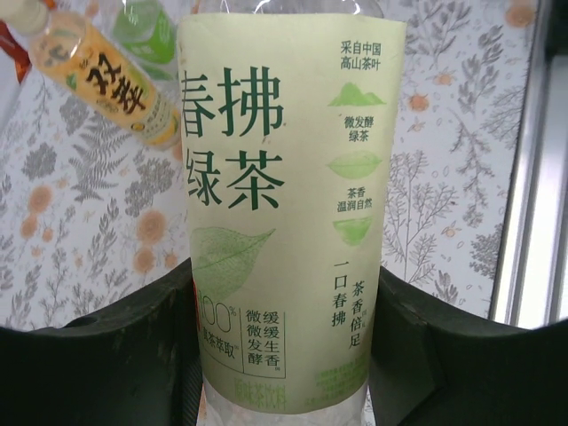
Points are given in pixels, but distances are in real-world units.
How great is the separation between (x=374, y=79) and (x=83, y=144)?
52.3 centimetres

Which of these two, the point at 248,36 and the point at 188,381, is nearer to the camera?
the point at 248,36

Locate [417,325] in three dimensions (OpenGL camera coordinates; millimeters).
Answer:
(30, -24, -76)

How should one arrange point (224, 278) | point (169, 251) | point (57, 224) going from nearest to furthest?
point (224, 278)
point (169, 251)
point (57, 224)

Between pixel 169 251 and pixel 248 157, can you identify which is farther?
pixel 169 251

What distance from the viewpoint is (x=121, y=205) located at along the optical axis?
451 millimetres

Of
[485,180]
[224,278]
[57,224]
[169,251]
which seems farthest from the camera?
[57,224]

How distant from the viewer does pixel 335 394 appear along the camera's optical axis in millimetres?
94

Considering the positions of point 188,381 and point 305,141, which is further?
point 188,381

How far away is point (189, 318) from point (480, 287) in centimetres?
31.2

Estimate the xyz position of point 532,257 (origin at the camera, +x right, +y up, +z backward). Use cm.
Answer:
(23.3, -4.1, -31.8)

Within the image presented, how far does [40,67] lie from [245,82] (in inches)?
12.66

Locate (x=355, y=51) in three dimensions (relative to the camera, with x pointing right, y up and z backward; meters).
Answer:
(0.015, 0.033, -0.070)

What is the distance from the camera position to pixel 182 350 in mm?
93

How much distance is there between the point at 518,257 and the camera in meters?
0.321

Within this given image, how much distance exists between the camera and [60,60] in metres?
0.294

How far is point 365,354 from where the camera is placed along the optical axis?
0.324 ft

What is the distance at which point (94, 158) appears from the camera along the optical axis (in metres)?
0.482

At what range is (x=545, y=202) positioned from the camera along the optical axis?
326mm

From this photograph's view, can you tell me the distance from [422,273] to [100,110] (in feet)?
1.201

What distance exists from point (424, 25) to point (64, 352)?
18.51 inches

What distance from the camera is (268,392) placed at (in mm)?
90

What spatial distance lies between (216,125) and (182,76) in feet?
0.048
